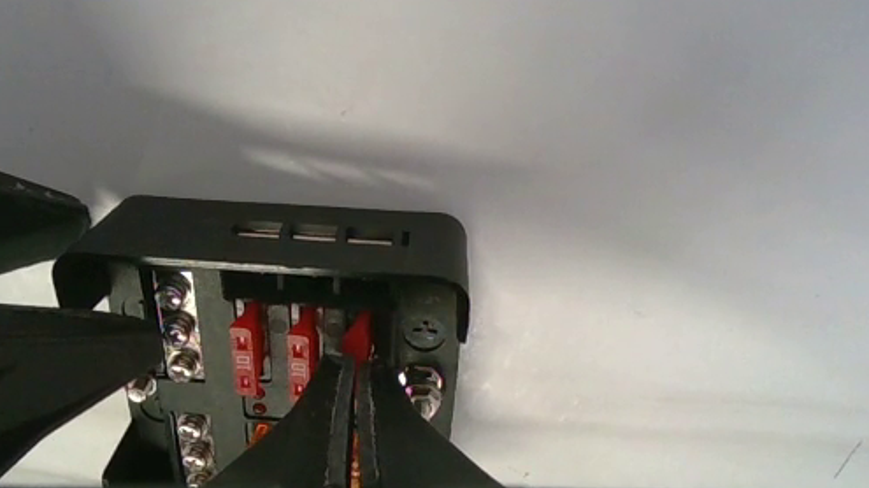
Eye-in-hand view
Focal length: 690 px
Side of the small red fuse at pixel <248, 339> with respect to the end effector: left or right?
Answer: Left.
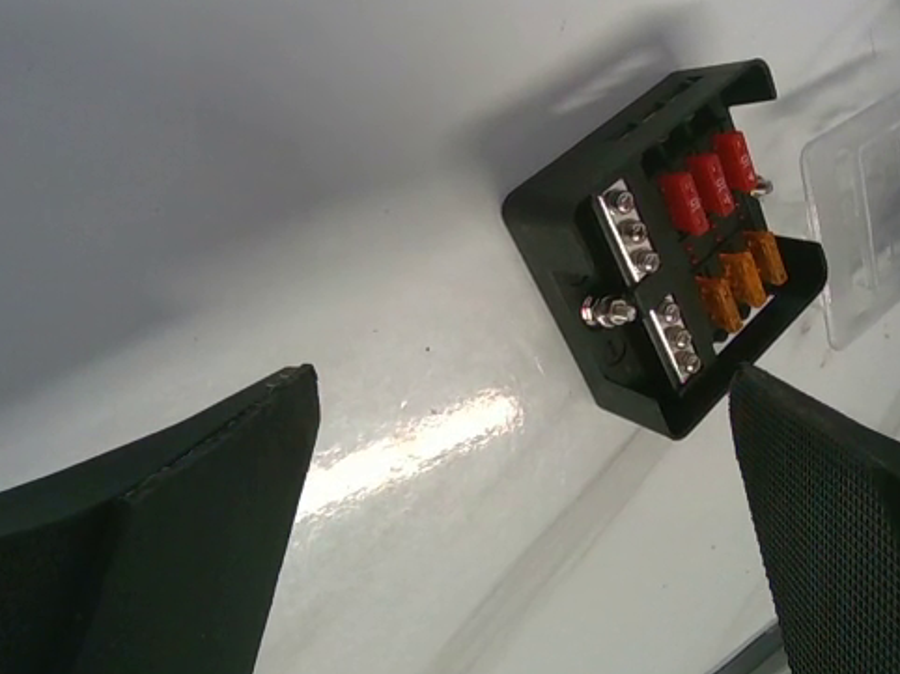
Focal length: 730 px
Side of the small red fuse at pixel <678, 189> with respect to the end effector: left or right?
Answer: Right.
